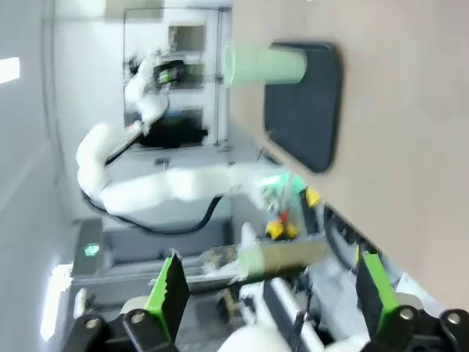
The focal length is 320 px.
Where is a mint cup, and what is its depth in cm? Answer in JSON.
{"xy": [249, 64], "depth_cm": 58.6}
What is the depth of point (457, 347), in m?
0.074
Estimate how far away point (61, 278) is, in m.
3.308
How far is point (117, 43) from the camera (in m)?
3.682
